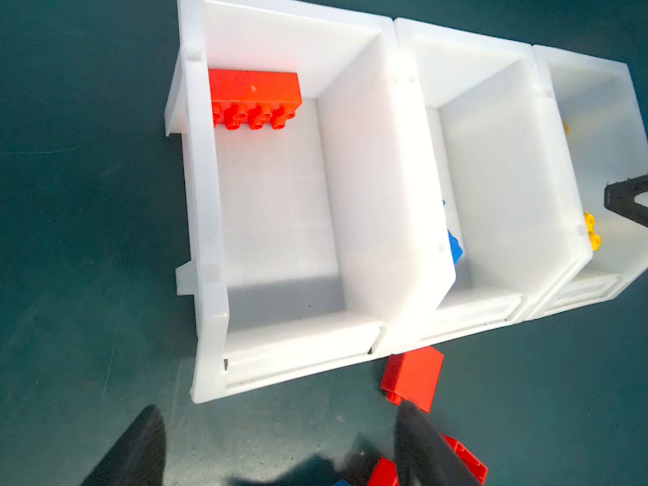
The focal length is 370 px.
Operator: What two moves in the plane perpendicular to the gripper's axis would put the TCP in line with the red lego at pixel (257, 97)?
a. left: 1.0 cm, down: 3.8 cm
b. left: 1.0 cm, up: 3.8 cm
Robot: b
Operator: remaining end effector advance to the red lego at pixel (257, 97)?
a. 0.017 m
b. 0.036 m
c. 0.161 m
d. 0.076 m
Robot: c
